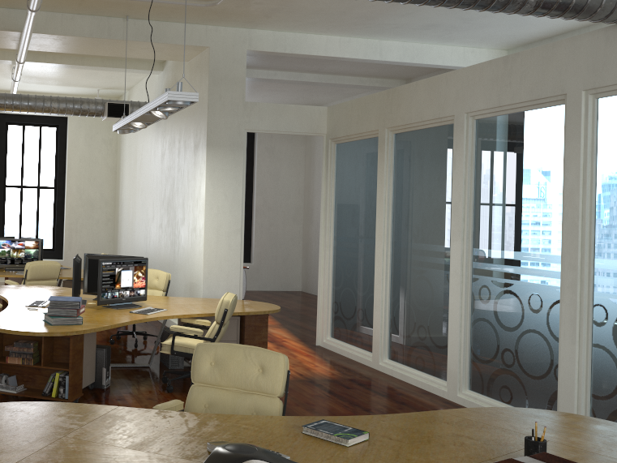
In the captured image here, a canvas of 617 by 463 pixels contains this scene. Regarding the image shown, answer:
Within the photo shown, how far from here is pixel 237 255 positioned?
10.1m

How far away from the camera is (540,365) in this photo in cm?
707

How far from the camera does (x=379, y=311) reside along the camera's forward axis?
9.28m

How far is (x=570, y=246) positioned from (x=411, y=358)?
271cm

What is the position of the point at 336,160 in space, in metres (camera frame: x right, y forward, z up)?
(0.37, 10.52, 1.01)

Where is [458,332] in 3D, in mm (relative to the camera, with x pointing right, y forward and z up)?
(1457, 7946, -1009)

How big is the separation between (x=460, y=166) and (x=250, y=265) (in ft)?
33.4

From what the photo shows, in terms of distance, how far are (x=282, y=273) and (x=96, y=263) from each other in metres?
9.68

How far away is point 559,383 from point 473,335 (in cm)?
120

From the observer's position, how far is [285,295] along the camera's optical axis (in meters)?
17.0

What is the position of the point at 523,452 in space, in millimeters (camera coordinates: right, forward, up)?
(997, 3897, -1061)

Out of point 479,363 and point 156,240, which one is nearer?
point 479,363

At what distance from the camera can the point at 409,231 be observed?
350 inches

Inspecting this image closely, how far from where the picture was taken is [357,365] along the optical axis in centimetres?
950

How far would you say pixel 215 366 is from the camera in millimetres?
4591

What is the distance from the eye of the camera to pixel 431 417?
437cm

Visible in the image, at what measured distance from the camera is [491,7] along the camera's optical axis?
18.3 ft

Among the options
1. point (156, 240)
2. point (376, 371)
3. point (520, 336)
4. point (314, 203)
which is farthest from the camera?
point (314, 203)

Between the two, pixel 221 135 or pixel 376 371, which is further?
pixel 221 135

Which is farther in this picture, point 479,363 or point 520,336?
point 479,363

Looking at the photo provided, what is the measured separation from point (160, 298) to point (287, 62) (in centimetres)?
531

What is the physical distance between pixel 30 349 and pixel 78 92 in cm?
1010

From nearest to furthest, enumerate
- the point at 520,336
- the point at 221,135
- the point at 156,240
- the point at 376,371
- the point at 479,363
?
the point at 520,336 < the point at 479,363 < the point at 376,371 < the point at 221,135 < the point at 156,240
